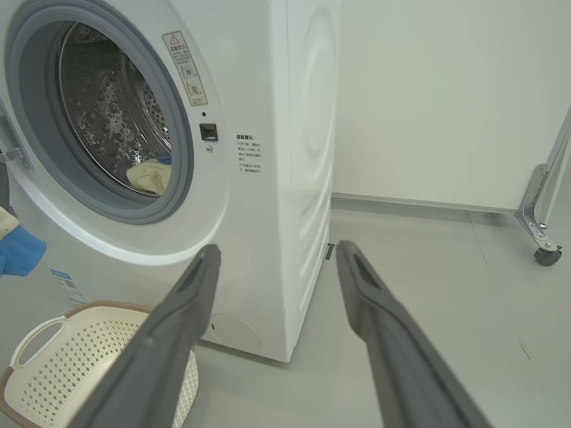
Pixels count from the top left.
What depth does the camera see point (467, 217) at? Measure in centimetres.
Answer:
about 106.2 centimetres
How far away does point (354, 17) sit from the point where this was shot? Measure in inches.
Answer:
about 31.4 inches
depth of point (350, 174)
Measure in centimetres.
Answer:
about 103.4 centimetres
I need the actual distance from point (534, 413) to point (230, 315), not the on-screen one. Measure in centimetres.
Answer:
about 56.2 centimetres
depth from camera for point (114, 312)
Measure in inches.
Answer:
about 22.7 inches
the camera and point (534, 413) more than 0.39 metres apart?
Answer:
yes
